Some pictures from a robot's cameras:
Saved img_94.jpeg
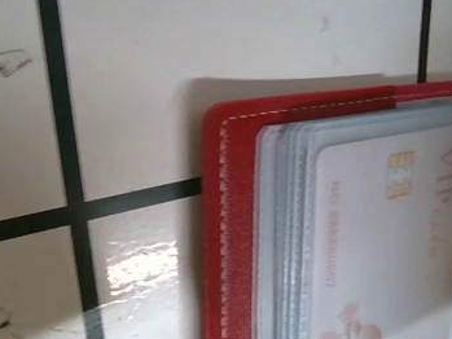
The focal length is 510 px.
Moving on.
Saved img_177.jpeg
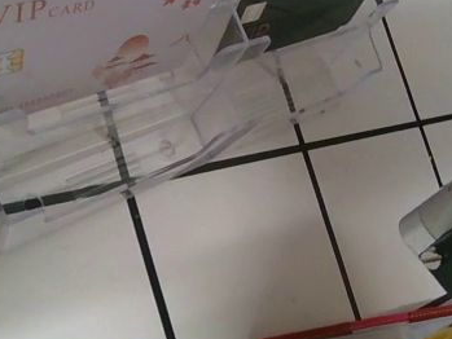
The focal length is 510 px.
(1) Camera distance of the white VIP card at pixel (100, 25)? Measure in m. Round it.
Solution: 0.15 m.
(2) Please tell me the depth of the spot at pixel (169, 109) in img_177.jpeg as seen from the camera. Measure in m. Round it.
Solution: 0.22 m.
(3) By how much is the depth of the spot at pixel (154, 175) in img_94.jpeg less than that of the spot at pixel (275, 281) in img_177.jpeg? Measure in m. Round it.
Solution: 0.12 m.
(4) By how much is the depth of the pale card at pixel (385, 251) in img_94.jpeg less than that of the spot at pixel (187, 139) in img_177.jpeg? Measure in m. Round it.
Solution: 0.09 m.
